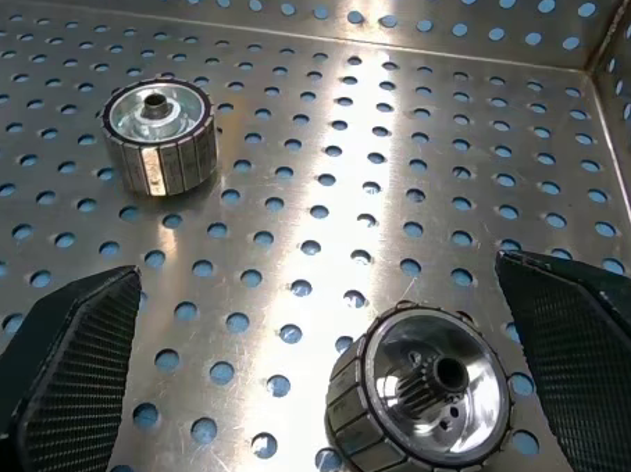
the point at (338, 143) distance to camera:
21.7 cm
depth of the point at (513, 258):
10.6 cm
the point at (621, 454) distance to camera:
7.5 cm
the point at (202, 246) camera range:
18.4 cm
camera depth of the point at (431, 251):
18.9 cm
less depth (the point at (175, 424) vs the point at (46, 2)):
the point at (175, 424)
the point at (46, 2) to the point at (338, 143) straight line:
17.5 cm
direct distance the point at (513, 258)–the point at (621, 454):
3.9 cm
